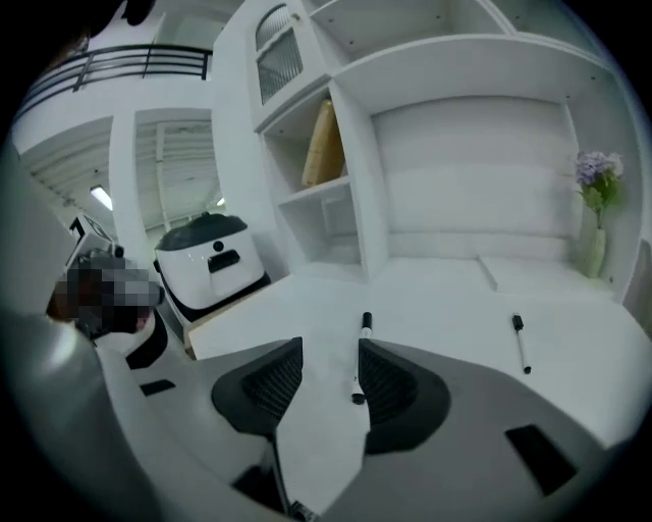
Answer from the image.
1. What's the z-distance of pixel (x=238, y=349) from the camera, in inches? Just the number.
9.8
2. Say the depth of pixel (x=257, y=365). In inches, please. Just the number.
2.7
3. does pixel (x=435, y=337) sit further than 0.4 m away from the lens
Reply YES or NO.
NO
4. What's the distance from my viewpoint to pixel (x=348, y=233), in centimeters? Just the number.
66.0
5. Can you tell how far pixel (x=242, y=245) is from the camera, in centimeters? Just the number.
81.8
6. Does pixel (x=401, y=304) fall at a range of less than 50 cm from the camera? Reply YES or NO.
YES
